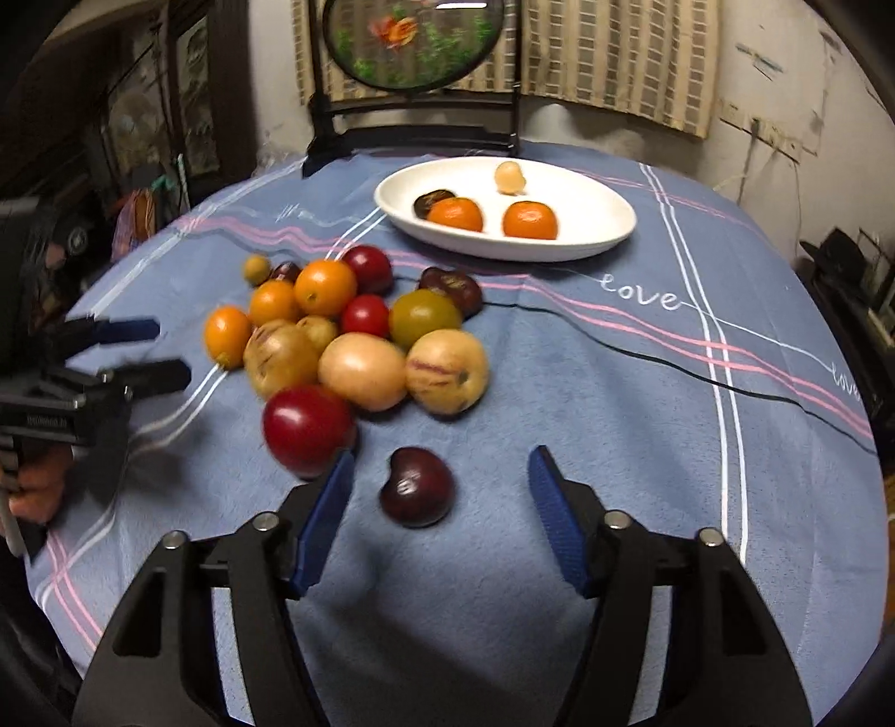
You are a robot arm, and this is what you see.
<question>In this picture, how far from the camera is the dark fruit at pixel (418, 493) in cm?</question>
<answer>About 12.2 cm.</answer>
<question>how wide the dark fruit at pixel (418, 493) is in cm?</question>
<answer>About 2.7 cm.</answer>
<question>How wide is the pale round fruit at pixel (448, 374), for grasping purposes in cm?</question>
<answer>About 3.9 cm.</answer>
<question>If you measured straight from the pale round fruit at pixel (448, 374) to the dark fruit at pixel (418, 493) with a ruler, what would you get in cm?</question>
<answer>About 5.3 cm.</answer>
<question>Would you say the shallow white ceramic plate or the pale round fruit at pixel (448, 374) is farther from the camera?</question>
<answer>The shallow white ceramic plate.</answer>
